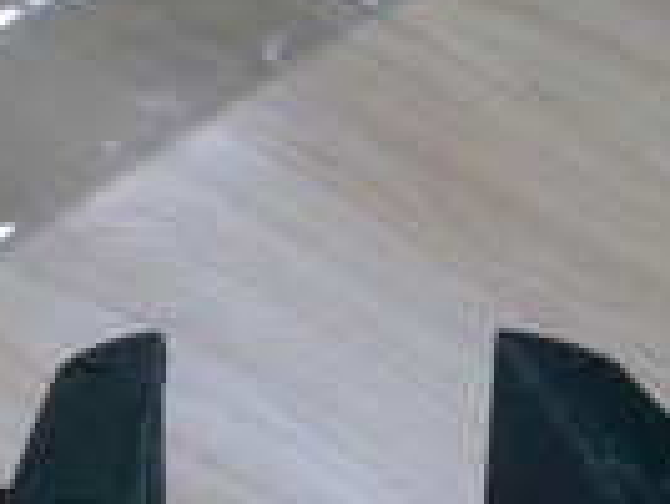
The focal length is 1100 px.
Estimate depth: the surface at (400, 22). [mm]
413 mm
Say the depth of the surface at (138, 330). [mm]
312 mm
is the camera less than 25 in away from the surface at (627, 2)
yes
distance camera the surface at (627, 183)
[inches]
14.1 in
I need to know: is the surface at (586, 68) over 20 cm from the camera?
yes
